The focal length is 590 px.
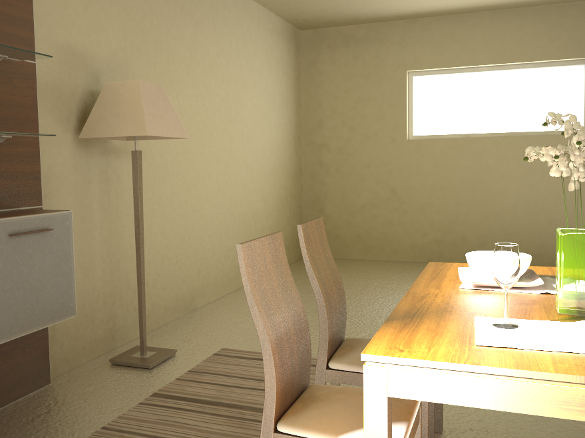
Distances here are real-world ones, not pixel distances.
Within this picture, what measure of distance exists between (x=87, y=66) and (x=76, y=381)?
76.9 inches

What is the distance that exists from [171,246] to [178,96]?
48.4 inches

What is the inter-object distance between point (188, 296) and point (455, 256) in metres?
3.66

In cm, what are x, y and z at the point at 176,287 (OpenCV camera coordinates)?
(-95, 56, 482)

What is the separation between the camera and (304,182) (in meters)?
7.83

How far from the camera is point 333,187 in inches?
303

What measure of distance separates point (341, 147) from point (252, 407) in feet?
16.4

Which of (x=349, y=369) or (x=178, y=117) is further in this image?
(x=178, y=117)

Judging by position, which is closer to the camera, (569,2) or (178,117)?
(178,117)

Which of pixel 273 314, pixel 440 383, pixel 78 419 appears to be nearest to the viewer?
pixel 440 383

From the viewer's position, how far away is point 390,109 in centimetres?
736

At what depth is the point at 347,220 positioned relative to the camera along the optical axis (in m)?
7.68

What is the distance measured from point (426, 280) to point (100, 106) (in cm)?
230

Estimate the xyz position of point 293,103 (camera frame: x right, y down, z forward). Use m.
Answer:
(0.02, -1.47, 7.45)

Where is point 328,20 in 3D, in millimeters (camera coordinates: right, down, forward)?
(436, -2418, 7136)

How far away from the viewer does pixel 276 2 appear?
20.7 feet

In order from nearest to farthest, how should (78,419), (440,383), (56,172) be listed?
(440,383) → (78,419) → (56,172)

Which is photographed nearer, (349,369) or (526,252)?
(349,369)

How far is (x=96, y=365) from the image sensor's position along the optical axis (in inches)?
147

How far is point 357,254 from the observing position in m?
7.68

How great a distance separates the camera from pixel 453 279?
7.74 ft

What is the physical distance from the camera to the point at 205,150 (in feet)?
17.2

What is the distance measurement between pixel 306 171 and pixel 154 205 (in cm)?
357
